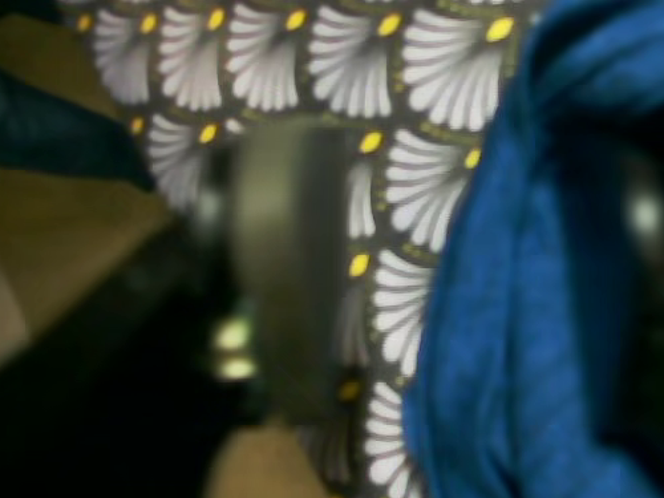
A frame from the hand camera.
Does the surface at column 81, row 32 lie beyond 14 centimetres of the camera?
yes
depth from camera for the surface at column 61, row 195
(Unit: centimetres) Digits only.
141.7
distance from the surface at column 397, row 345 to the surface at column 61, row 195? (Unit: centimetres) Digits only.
135.2
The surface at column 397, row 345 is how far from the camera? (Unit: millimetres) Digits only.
165
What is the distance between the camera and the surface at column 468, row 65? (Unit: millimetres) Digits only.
150
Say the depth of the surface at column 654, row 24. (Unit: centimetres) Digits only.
9.6
